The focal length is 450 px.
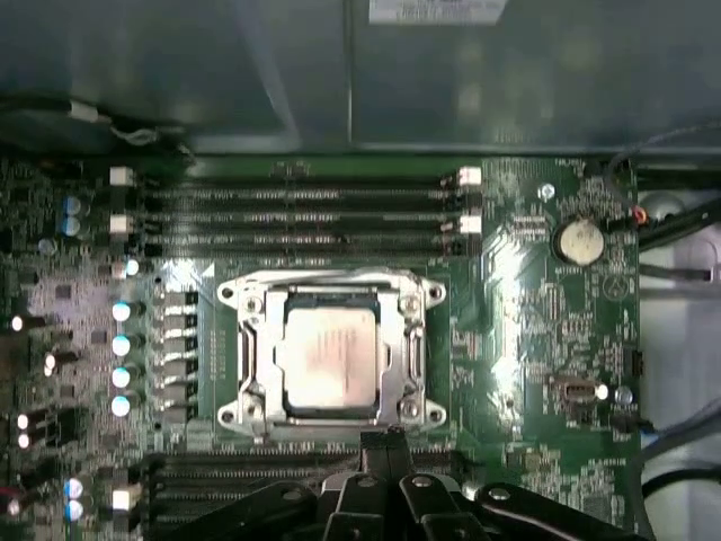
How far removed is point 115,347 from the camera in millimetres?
192

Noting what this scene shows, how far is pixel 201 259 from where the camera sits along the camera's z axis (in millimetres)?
201

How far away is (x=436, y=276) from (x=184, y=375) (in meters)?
0.12

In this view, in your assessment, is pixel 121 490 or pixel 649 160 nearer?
pixel 121 490

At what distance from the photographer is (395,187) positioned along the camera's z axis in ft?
0.66

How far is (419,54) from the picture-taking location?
0.12m

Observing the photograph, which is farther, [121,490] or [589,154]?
[589,154]

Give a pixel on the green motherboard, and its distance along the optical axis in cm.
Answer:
[530,327], 20.5 cm

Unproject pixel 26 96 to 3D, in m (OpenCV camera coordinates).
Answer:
(-0.110, -0.059, 0.146)

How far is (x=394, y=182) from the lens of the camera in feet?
0.66

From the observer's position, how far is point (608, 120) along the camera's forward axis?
0.17 metres

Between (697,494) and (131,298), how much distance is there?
0.29 m

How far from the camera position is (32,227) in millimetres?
200

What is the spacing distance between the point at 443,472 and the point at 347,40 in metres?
0.17

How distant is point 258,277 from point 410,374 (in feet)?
0.26

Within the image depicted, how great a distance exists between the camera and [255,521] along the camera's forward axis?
0.310 ft

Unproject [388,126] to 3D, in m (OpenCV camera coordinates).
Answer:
(0.012, -0.058, 0.175)

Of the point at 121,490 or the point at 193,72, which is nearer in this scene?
the point at 193,72
